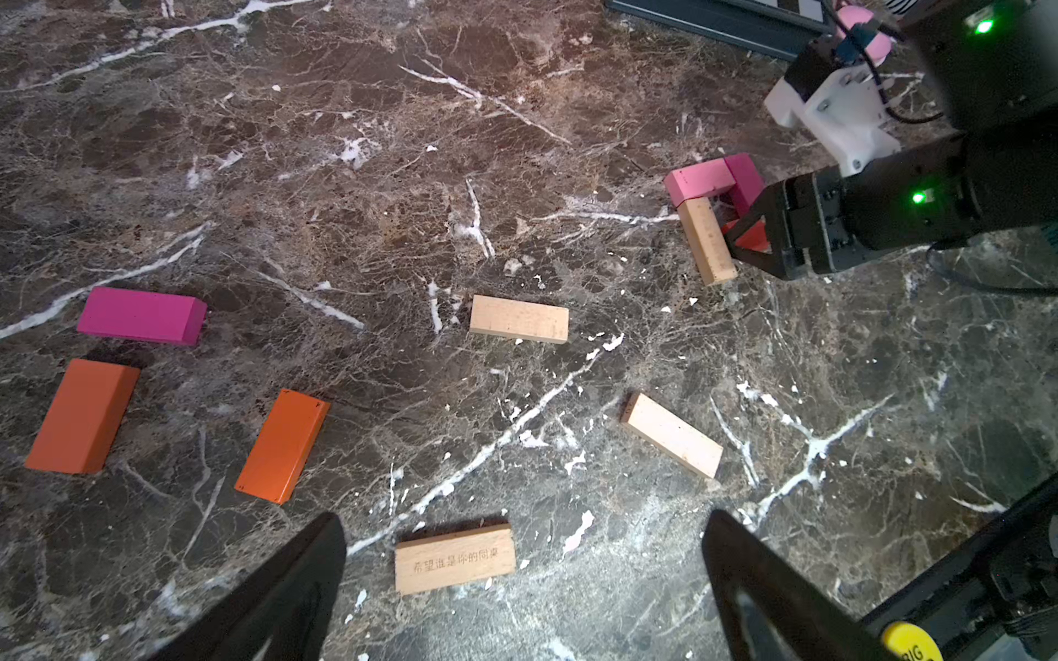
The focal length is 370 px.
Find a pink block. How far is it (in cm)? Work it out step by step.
Position in the image: (123, 313)
Edge pixels: (140, 339), (145, 292)
Apparent size = √((145 − 140)² + (339 − 292)²) = 47 px
Physical size ≈ 2.9 cm
Depth = focal length × physical size / apparent size = 370 × 2.9 / 47 = 22.8 cm
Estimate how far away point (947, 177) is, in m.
0.206
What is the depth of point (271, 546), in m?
0.231
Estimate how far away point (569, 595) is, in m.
0.252
